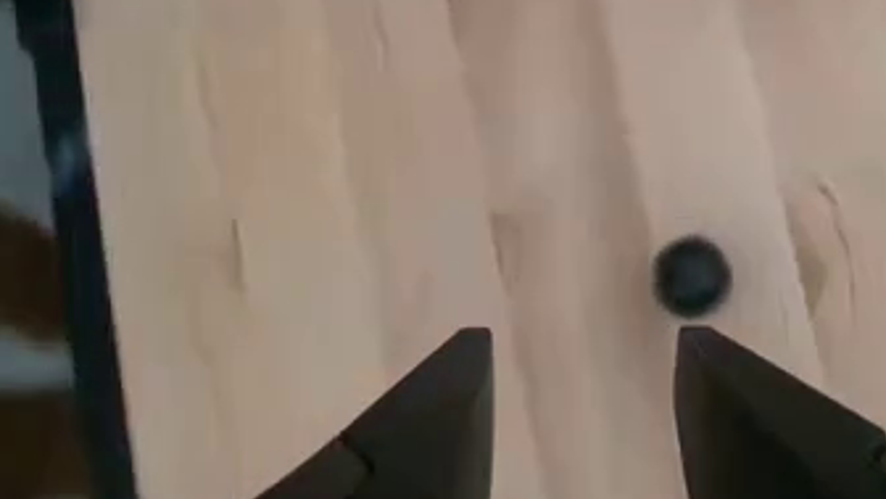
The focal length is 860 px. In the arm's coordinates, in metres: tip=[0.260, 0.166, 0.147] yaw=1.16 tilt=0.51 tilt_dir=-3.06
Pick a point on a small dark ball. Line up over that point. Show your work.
Small dark ball: pixel (689, 270)
Spot straight below the gripper: (684, 321)
Offset right in the image ≈ 0.002 m
Offset up in the image ≈ 0.015 m
Image right, in the arm's axes = (cos(yaw), sin(yaw)) = (cos(1.16), sin(1.16)) = (0.399, 0.917)
Image up, in the arm's axes = (-sin(yaw), cos(yaw)) = (-0.917, 0.399)
Move = offset right × image right + offset up × image up = 0.002 × (0.399, 0.917) + 0.015 × (-0.917, 0.399) = (-0.013, 0.008) m
New position = tip + move = (0.260, 0.166) + (-0.013, 0.008) = (0.247, 0.174) m
Length of the move = √((-0.013)² + 0.008²) = 0.015 m
Lined up before the move (within 0.02 m)? 0.015 < 0.02, so yes
